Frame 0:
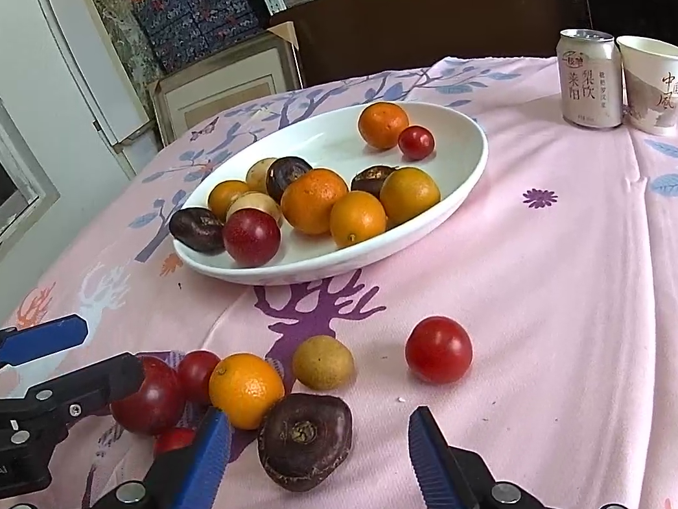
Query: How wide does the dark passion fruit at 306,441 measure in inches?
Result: 1.8
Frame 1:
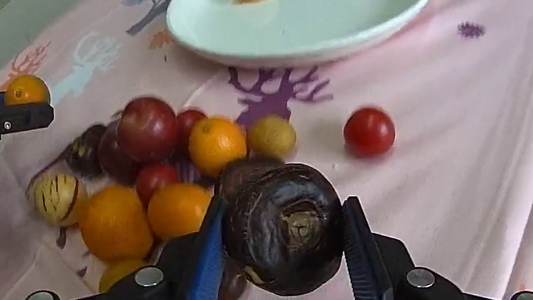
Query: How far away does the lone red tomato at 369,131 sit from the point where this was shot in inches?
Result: 8.2
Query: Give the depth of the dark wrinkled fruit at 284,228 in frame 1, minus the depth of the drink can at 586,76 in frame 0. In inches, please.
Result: -5.5
